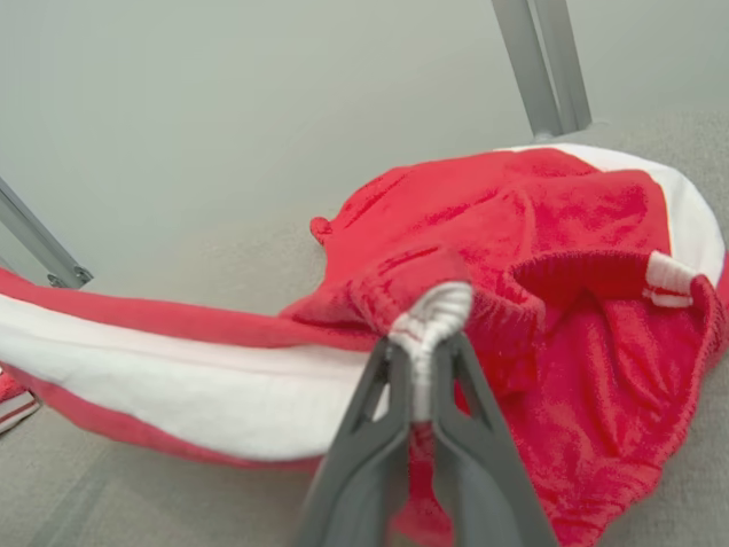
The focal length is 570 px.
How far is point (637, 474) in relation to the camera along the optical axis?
16.4 centimetres

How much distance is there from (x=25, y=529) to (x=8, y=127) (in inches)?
36.08

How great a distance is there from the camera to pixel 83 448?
13.81 inches

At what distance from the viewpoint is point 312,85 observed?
0.782 meters

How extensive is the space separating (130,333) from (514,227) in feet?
0.538

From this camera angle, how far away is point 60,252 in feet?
3.929

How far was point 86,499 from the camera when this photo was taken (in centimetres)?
31.2

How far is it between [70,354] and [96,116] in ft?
2.801

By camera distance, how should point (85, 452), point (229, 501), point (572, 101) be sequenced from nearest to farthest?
point (229, 501), point (85, 452), point (572, 101)

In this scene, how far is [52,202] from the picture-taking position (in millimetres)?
1121

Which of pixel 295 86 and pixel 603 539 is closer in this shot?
pixel 603 539

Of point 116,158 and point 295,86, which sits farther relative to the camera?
point 116,158

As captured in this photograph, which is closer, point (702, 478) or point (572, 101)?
point (702, 478)

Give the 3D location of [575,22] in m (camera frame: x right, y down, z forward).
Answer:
(0.234, -0.276, 0.619)

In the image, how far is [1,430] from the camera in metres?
0.418

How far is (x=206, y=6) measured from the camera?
76.3 cm

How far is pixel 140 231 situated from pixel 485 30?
731 mm

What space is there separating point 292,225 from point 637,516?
0.363m

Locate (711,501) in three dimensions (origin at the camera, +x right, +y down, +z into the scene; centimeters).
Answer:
(10.7, 7.0, 16.2)

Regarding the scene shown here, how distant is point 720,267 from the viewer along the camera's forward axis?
0.209 m

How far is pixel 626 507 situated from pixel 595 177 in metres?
0.158

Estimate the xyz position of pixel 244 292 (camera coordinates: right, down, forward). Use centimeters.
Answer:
(-8.4, 1.5, 41.1)

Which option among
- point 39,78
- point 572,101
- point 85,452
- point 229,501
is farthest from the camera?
point 39,78
